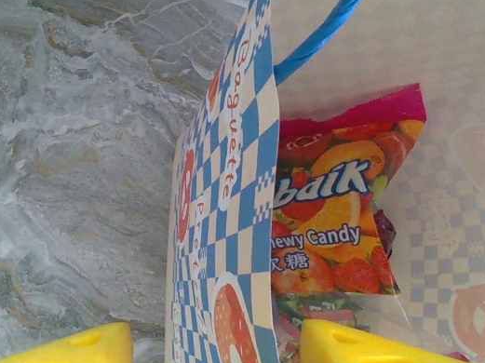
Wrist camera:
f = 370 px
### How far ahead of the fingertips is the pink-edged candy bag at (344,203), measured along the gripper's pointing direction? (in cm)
About 12.1 cm.

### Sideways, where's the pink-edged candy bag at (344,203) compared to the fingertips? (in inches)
3.0 in right.

